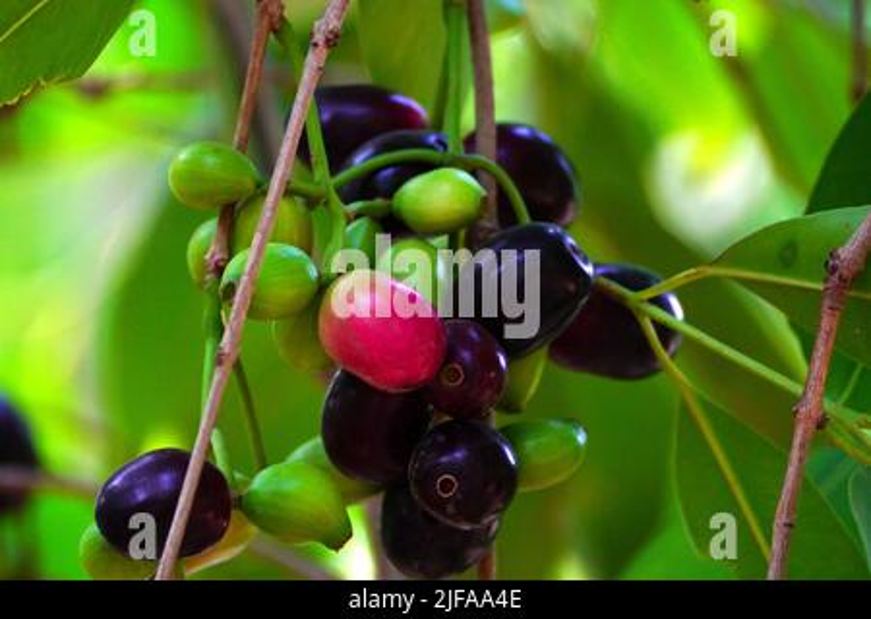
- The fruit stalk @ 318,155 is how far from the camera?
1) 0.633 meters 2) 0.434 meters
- 2
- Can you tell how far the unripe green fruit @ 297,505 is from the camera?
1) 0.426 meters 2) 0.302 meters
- 1
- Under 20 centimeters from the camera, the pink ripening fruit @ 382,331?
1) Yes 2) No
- 2
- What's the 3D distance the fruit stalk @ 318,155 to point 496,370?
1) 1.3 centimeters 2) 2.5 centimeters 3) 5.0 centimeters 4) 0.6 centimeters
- 3
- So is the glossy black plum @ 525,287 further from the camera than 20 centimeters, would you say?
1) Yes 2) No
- 1
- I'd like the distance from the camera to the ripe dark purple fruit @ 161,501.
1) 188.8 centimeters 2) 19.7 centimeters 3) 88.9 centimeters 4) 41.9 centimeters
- 4
